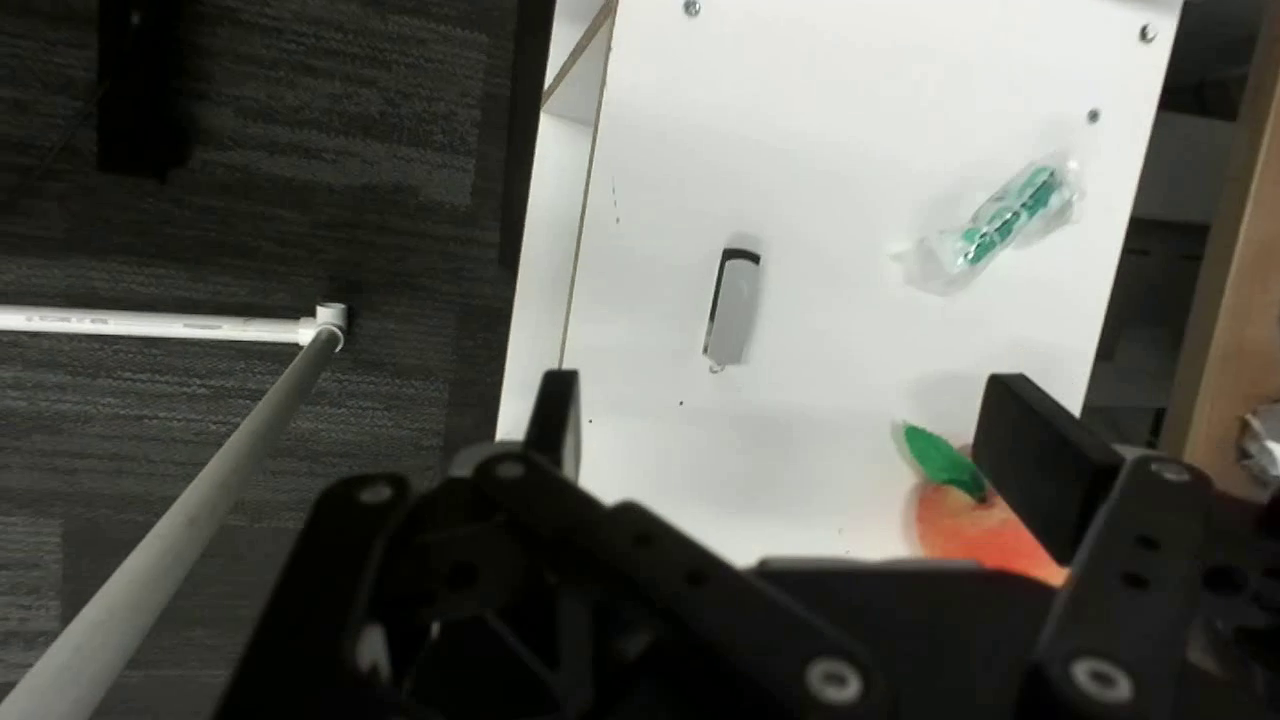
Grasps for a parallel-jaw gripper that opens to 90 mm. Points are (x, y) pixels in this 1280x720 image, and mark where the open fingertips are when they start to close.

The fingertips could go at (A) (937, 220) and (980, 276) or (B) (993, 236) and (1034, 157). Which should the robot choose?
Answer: A

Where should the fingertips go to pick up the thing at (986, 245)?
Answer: [[985, 292], [999, 136]]

